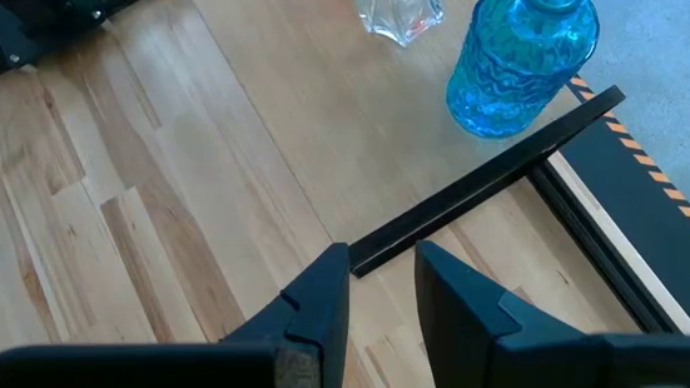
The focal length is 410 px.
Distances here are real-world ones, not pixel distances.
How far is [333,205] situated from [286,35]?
5.48 inches

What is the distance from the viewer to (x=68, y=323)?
416 mm

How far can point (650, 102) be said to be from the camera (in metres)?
1.29

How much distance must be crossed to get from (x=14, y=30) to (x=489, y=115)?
546mm

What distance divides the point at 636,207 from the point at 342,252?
1402mm

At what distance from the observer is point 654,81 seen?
1303 mm

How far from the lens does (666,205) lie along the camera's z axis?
3.937ft

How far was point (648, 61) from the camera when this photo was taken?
131.9 centimetres

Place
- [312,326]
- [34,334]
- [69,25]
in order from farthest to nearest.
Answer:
[69,25] → [34,334] → [312,326]

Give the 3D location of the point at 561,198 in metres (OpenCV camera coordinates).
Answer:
(0.214, 0.004, 0.402)

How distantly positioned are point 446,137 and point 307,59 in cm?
11.8

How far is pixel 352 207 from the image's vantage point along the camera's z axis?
27.6 centimetres

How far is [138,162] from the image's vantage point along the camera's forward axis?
1.487 feet

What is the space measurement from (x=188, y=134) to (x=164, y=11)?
171 mm

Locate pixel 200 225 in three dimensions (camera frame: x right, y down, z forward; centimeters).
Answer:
(-15.3, 3.4, 43.1)

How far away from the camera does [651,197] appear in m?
1.21

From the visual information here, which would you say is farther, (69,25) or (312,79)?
(69,25)

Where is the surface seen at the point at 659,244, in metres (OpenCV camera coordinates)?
(0.908, 0.147, 1.173)

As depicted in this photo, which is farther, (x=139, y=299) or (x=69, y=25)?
(x=69, y=25)

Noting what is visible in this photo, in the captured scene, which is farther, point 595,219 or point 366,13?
point 595,219

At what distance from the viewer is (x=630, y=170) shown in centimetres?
123.0

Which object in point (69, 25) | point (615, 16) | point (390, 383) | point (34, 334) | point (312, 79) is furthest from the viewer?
point (615, 16)

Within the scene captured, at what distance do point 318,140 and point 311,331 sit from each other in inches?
9.27
